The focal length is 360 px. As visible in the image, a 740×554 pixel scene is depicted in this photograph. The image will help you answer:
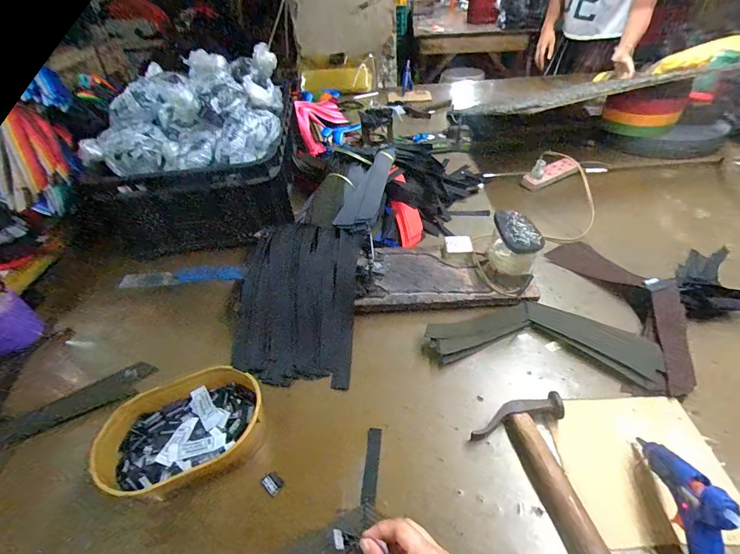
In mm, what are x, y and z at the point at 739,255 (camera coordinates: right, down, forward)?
(828, -49, 808)

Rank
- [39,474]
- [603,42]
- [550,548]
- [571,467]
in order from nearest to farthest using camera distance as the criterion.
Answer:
[550,548]
[571,467]
[39,474]
[603,42]

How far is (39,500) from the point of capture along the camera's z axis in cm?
48.6

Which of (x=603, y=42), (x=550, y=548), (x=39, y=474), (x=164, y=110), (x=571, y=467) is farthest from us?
(x=603, y=42)

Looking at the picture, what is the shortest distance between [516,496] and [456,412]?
111 mm

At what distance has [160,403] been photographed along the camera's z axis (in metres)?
0.486

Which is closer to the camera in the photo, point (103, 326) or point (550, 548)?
point (550, 548)

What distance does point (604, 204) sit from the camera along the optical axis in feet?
2.919

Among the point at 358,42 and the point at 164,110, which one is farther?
the point at 358,42

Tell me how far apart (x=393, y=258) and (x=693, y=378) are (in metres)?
0.459

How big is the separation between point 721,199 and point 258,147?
1.016 m

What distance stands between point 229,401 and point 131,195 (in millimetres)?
427

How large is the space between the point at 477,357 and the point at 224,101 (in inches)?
24.37

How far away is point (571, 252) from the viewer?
685 millimetres

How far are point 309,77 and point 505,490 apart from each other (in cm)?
151.4

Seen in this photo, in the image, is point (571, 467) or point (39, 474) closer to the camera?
point (571, 467)

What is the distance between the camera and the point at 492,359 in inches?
20.66

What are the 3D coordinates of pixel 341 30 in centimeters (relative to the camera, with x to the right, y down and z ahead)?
(-10.5, -89.5, 130.6)

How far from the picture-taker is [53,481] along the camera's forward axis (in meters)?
0.496

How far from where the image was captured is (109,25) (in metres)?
1.160

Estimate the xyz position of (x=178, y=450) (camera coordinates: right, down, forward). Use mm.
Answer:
(-235, 214, 444)

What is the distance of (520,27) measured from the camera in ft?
7.283

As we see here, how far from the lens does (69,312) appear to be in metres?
0.558
